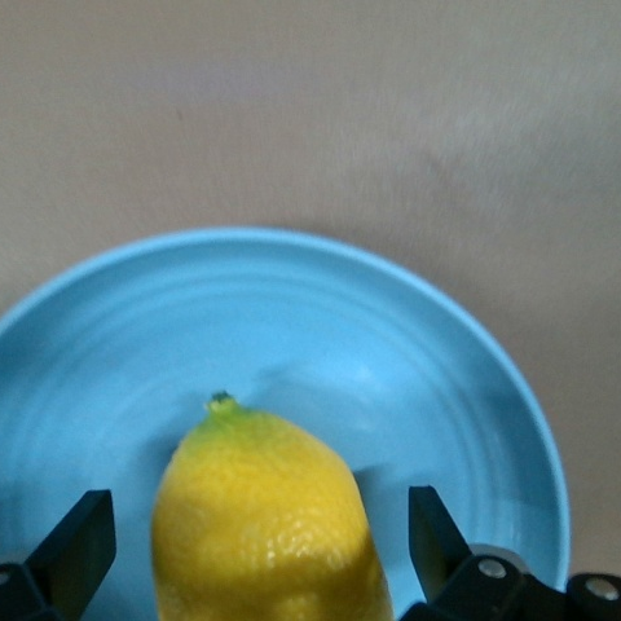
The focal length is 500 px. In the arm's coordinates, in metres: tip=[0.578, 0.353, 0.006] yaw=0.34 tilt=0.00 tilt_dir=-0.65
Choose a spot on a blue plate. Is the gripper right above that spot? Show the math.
Blue plate: at (267, 311)
Spot straight below the gripper: (262, 494)
Error right in the picture ≈ 0.003 m
Error up in the picture ≈ 0.060 m
Picture right, in the arm's axes = (cos(yaw), sin(yaw)) = (cos(0.34), sin(0.34)) = (0.943, 0.333)
Picture up, in the arm's axes = (-sin(yaw), cos(yaw)) = (-0.333, 0.943)
Move = error right × picture right + error up × picture up = 0.003 × (0.943, 0.333) + 0.060 × (-0.333, 0.943) = (-0.017, 0.058) m
Target = tip + move = (0.578, 0.353) + (-0.017, 0.058) = (0.561, 0.411) m
Distance to move = √((-0.017)² + 0.058²) = 0.060 m
Lined up (within 0.02 m)? 0.060 ≥ 0.02, so no
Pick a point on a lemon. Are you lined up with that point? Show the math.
Lemon: at (267, 531)
Spot straight below the gripper: (262, 494)
Error right in the picture ≈ 0.004 m
Error up in the picture ≈ 0.011 m (as if seen from straight overhead; perspective puts the point's pixel below the landing spot)
Picture right, in the arm's axes = (cos(yaw), sin(yaw)) = (cos(0.34), sin(0.34)) = (0.943, 0.333)
Picture up, in the arm's axes = (-sin(yaw), cos(yaw)) = (-0.333, 0.943)
Move = error right × picture right + error up × picture up = 0.004 × (0.943, 0.333) + 0.011 × (-0.333, 0.943) = (0.000, 0.012) m
Target = tip + move = (0.578, 0.353) + (0.000, 0.012) = (0.578, 0.365) m
Distance to move = √(0.000² + 0.012²) = 0.012 m
Lined up (within 0.02 m)? 0.012 < 0.02, so yes
